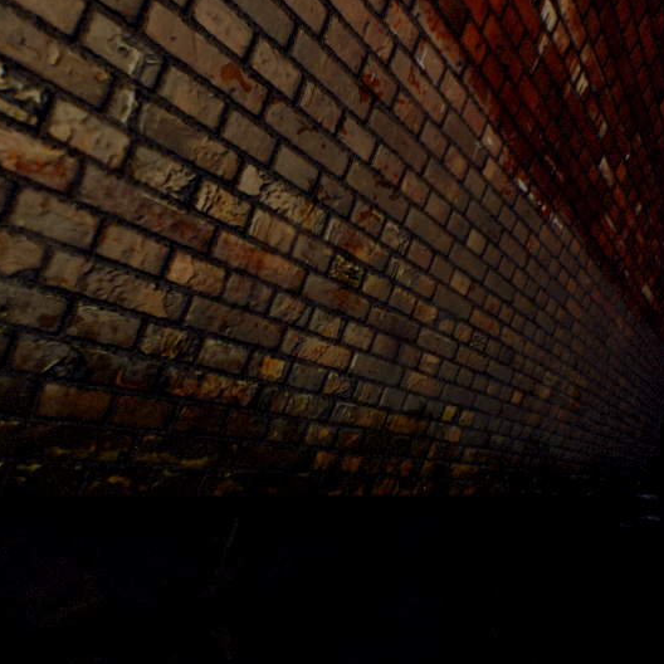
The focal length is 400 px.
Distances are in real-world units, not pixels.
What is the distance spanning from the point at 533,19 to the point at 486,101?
1.30 feet

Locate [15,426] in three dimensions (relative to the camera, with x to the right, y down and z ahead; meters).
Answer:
(-0.67, 0.20, 0.84)

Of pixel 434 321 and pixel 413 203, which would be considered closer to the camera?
pixel 413 203

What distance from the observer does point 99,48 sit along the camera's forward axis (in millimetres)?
757

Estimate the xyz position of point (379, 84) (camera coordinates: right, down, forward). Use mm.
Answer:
(142, -751, 1199)

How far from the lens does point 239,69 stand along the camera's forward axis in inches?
36.8

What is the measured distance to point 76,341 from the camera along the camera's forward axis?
865 millimetres

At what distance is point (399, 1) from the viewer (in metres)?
1.16

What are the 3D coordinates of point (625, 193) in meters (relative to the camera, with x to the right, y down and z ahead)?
(1.85, -0.88, 2.57)

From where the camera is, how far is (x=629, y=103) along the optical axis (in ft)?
7.26

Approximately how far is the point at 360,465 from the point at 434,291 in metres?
0.75

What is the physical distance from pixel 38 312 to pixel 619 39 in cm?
267

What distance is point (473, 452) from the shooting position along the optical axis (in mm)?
2193

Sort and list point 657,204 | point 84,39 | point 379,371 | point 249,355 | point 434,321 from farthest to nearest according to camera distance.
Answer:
point 657,204, point 434,321, point 379,371, point 249,355, point 84,39

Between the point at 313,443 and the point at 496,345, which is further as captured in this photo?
the point at 496,345

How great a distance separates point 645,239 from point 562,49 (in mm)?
1947

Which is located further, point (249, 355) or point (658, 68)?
point (658, 68)

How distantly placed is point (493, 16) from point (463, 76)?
24 centimetres

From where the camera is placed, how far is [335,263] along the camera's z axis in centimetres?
127

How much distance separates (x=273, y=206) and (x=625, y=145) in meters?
2.37

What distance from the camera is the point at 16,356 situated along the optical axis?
31.7 inches

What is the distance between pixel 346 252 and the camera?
1.29 m

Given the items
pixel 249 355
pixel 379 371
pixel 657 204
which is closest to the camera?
pixel 249 355
